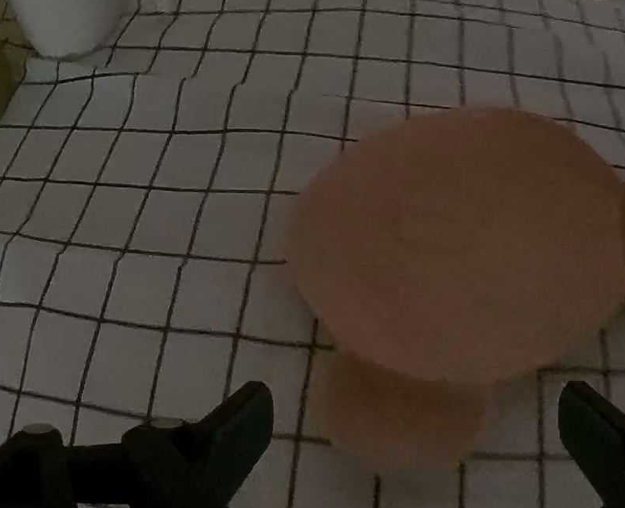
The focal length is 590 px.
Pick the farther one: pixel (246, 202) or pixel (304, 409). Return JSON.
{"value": "pixel (246, 202)"}
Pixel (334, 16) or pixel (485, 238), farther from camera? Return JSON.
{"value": "pixel (334, 16)"}
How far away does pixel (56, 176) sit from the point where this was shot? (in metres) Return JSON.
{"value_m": 0.357}
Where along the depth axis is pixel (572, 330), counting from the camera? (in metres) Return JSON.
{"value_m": 0.257}
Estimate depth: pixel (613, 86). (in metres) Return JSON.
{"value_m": 0.389}
